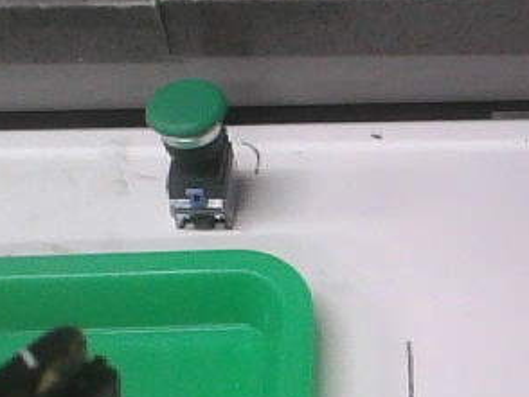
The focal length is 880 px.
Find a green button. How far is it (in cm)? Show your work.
Position in the image: (188, 108)
Edges: (146, 108), (227, 108)
Span in pixels = 227 - 146 = 81 px
True span ≈ 3.7 cm
Distance from the camera = focal length × true span / span in pixels = 880 × 3.7 / 81 = 40.2 cm
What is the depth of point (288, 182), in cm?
48.3
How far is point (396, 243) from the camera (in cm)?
45.2
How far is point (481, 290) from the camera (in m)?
0.432
